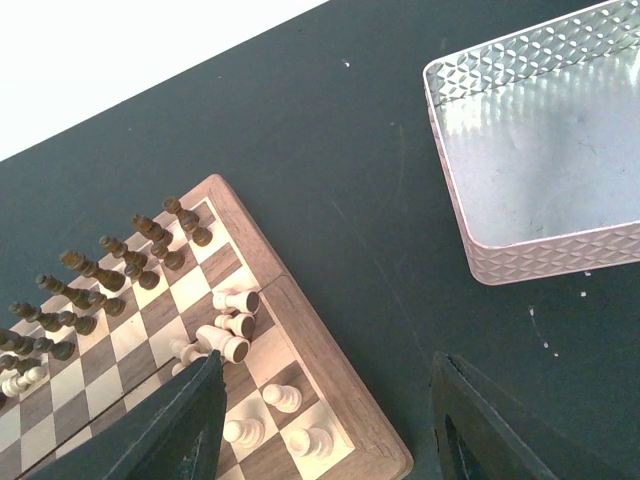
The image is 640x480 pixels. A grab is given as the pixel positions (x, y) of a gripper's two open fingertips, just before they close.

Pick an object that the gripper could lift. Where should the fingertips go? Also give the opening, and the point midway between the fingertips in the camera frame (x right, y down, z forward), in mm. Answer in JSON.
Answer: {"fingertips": [[178, 239], [207, 212]], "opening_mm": 33, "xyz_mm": [-104, -13, 331]}

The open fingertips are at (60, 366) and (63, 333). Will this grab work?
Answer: Yes

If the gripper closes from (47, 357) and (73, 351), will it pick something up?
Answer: Yes

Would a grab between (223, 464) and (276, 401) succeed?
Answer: No

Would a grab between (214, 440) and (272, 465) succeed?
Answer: No

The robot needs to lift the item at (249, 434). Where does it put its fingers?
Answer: [[219, 420], [283, 445]]

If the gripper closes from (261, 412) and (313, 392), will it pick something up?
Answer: Yes

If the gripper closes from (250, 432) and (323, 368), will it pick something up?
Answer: Yes

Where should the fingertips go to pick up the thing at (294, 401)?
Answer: [[272, 379], [302, 421]]

